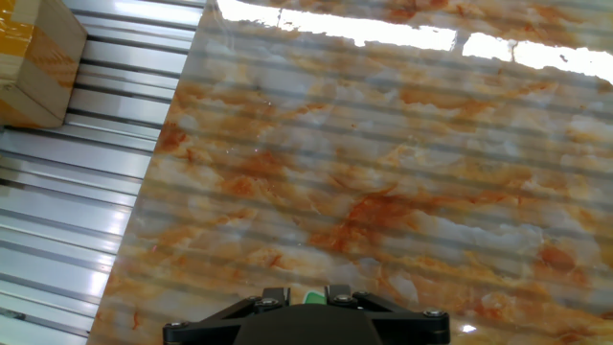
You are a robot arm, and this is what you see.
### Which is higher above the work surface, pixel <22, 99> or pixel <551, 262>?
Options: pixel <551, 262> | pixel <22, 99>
pixel <22, 99>

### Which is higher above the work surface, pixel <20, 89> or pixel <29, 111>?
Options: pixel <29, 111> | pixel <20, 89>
pixel <20, 89>

